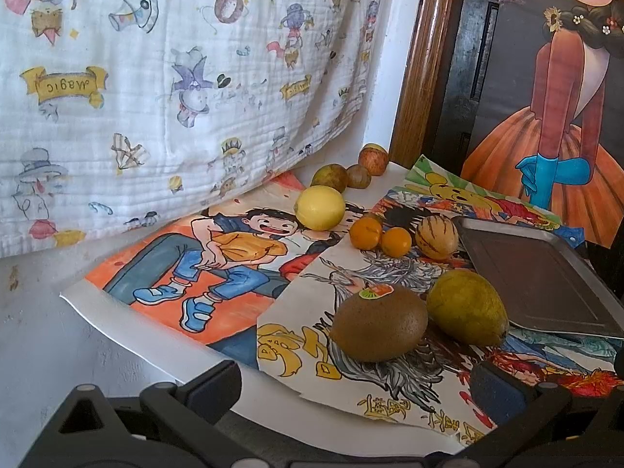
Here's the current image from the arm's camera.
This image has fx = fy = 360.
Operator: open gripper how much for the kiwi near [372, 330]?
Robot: 0.041 m
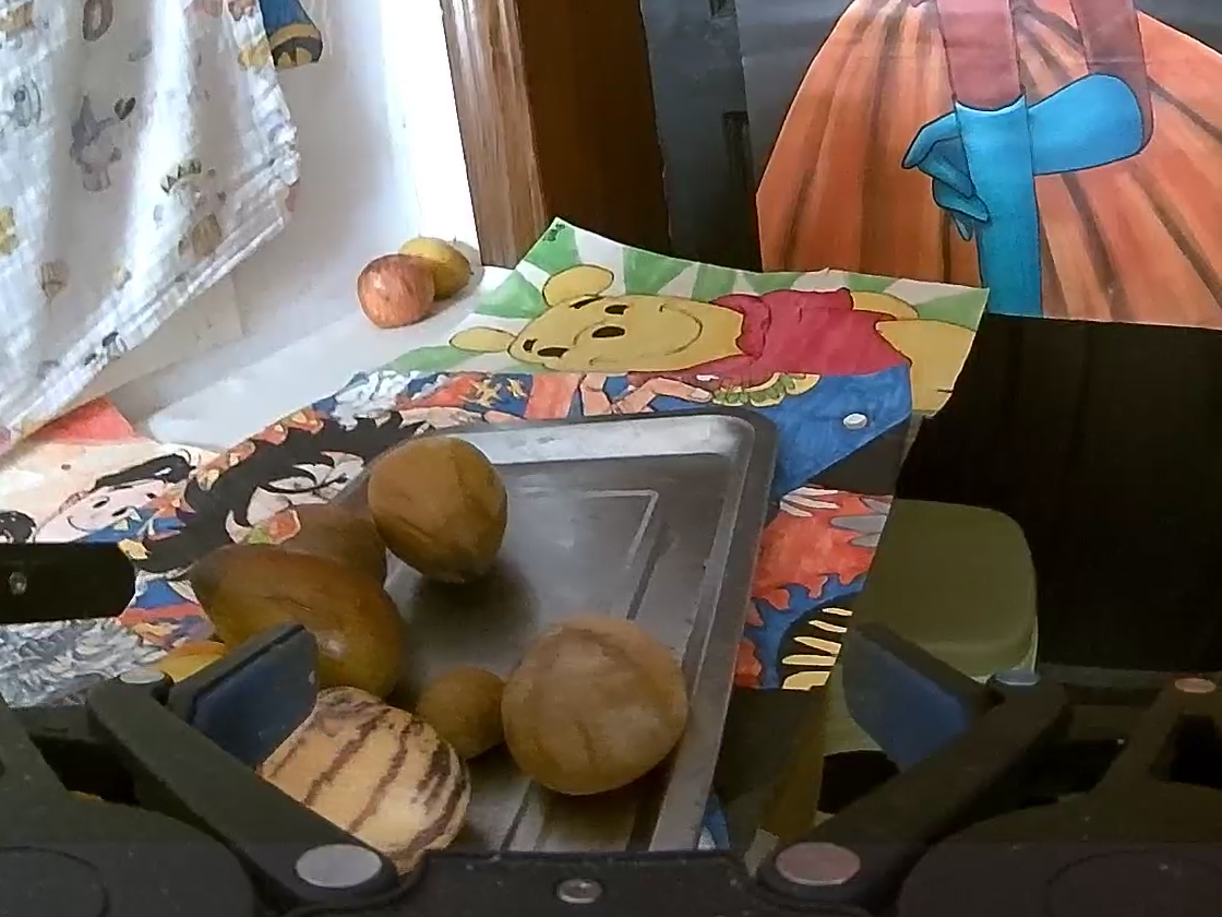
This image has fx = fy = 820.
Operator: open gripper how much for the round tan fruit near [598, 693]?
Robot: 0.044 m
